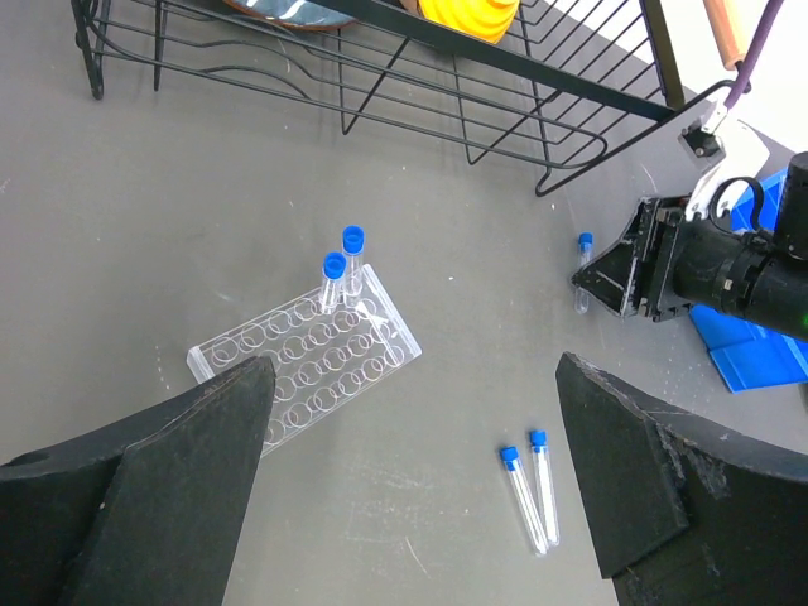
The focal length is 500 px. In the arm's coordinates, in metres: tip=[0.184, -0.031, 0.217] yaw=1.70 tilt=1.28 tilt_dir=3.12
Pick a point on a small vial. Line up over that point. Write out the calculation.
Small vial: at (335, 261)
Going straight down, the gripper lands at: (278, 435)
Error right in the picture ≈ 0.007 m
Error up in the picture ≈ 0.090 m
Picture right, in the arm's axes = (cos(yaw), sin(yaw)) = (cos(1.70), sin(1.70)) = (-0.129, 0.992)
Picture up, in the arm's axes = (-sin(yaw), cos(yaw)) = (-0.992, -0.129)
Move = error right × picture right + error up × picture up = 0.007 × (-0.129, 0.992) + 0.090 × (-0.992, -0.129) = (-0.090, -0.005) m
Target = tip + move = (0.184, -0.031) + (-0.090, -0.005) = (0.094, -0.036) m
Length of the move = √((-0.090)² + (-0.005)²) = 0.090 m
Already lined up (within 0.02 m)? 0.090 ≥ 0.02, so no
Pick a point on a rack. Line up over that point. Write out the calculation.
Rack: at (576, 87)
Going straight down, the gripper lands at: (278, 435)
Error right in the picture ≈ 0.146 m
Error up in the picture ≈ 0.221 m
Picture right, in the arm's axes = (cos(yaw), sin(yaw)) = (cos(1.70), sin(1.70)) = (-0.129, 0.992)
Picture up, in the arm's axes = (-sin(yaw), cos(yaw)) = (-0.992, -0.129)
Move = error right × picture right + error up × picture up = 0.146 × (-0.129, 0.992) + 0.221 × (-0.992, -0.129) = (-0.238, 0.116) m
Target = tip + move = (0.184, -0.031) + (-0.238, 0.116) = (-0.054, 0.085) m
Length of the move = √((-0.238)² + 0.116²) = 0.265 m
Already lined up (within 0.02 m)? 0.265 ≥ 0.02, so no
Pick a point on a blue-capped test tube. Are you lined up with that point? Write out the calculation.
Blue-capped test tube: at (509, 455)
Going straight down, the gripper lands at: (278, 435)
Error right in the picture ≈ 0.178 m
Error up in the picture ≈ -0.005 m
Picture right, in the arm's axes = (cos(yaw), sin(yaw)) = (cos(1.70), sin(1.70)) = (-0.129, 0.992)
Picture up, in the arm's axes = (-sin(yaw), cos(yaw)) = (-0.992, -0.129)
Move = error right × picture right + error up × picture up = 0.178 × (-0.129, 0.992) + (-0.005) × (-0.992, -0.129) = (-0.018, 0.177) m
Target = tip + move = (0.184, -0.031) + (-0.018, 0.177) = (0.166, 0.146) m
Length of the move = √((-0.018)² + 0.177²) = 0.178 m
Lined up (within 0.02 m)? 0.178 ≥ 0.02, so no
